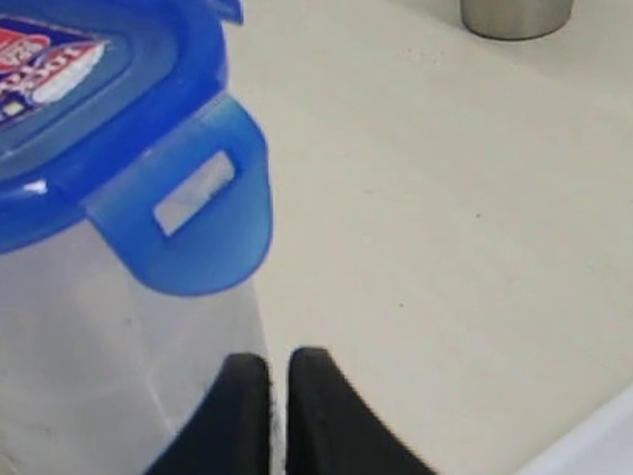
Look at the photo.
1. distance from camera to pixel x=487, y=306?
12.5 inches
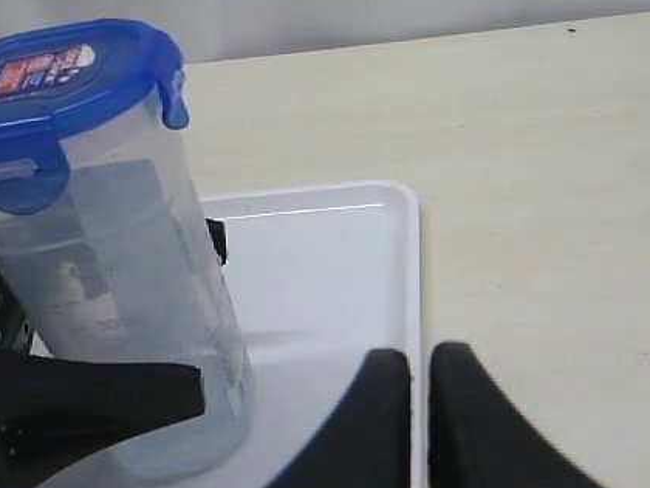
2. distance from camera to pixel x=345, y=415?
3.6 inches
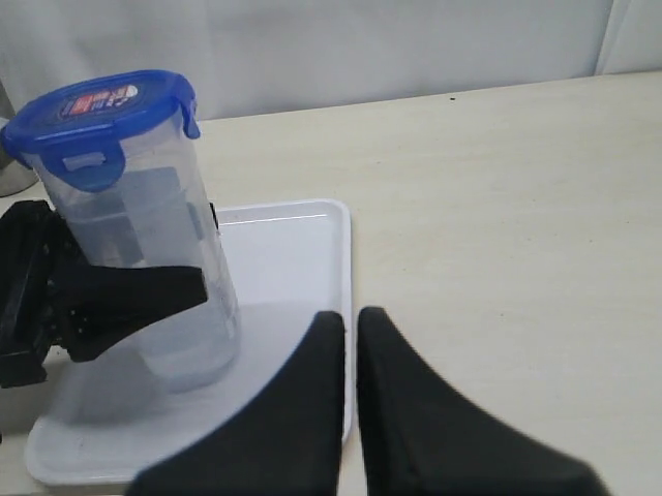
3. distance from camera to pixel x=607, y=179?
18.1 inches
